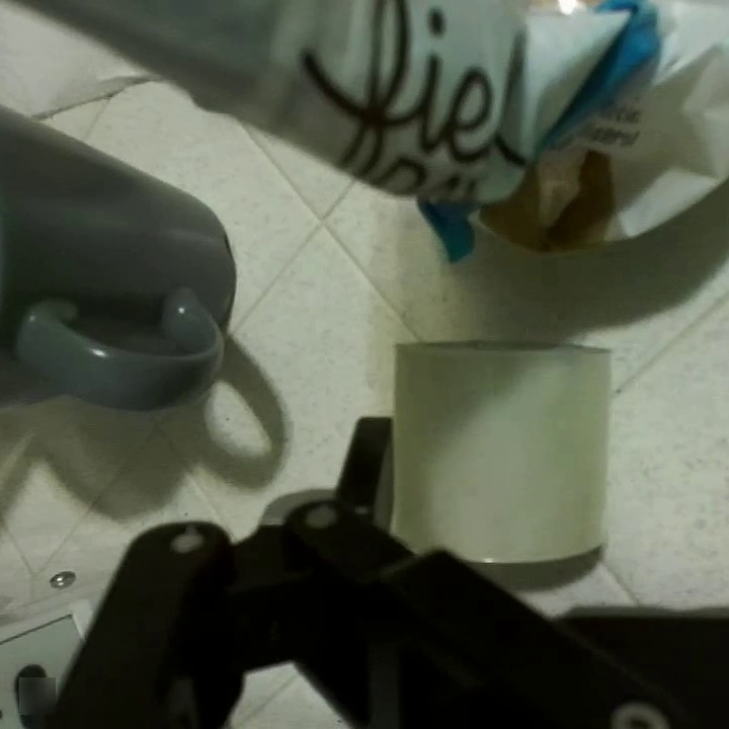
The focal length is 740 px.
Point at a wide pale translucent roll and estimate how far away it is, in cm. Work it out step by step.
Position in the image: (500, 403)
Endpoints: (498, 561), (503, 344)
Apparent size = √((503 − 498)² + (561 − 344)²) = 217 px
Real size ≈ 5.5 cm
Distance from the camera = focal length × real size / apparent size = 740 × 5.5 / 217 = 18.8 cm
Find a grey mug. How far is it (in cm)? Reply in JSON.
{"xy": [108, 244], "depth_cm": 21.4}
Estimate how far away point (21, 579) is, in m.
0.34
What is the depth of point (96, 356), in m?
0.19
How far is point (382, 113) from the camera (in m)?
0.08
